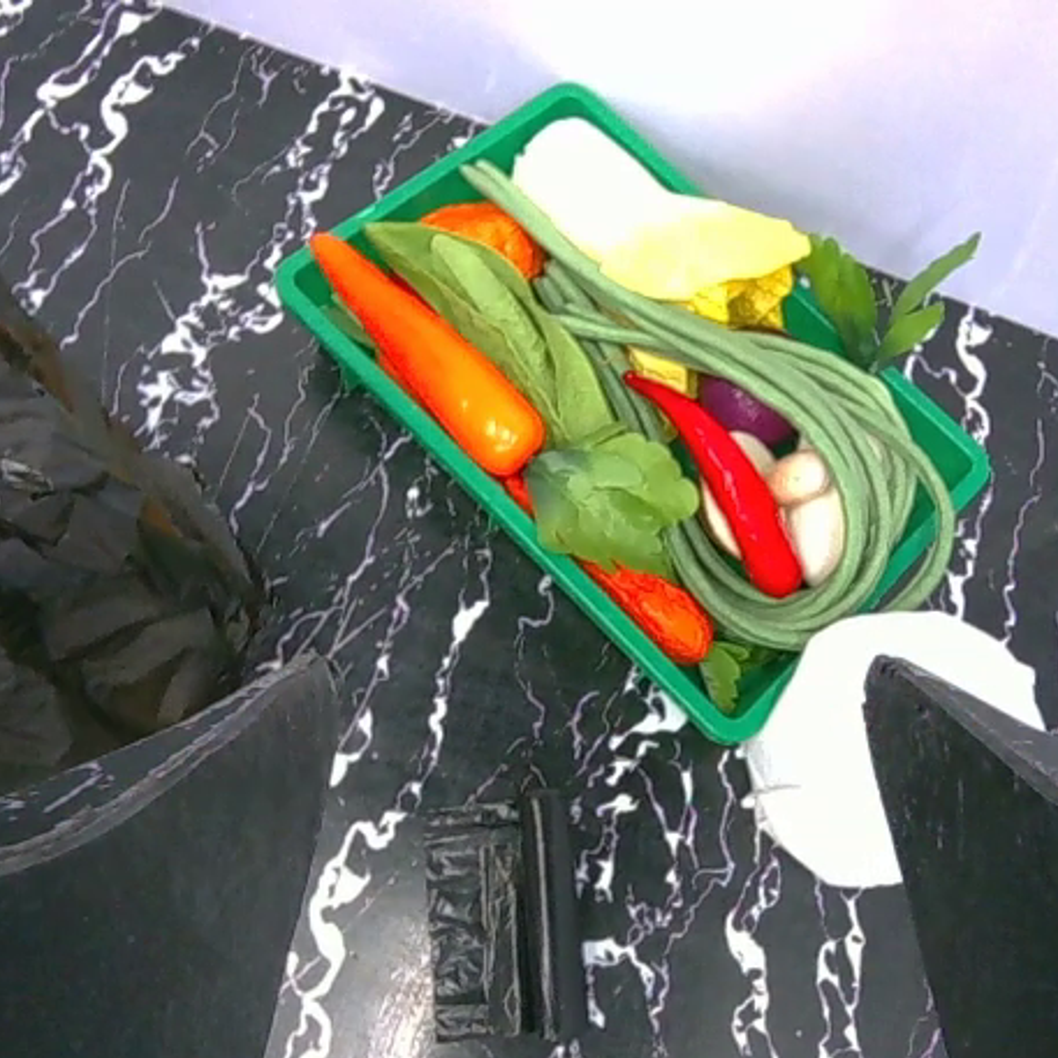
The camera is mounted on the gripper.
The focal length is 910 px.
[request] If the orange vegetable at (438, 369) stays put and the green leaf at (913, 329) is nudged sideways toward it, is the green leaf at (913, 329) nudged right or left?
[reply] left
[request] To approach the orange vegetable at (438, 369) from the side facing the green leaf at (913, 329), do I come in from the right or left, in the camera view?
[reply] right
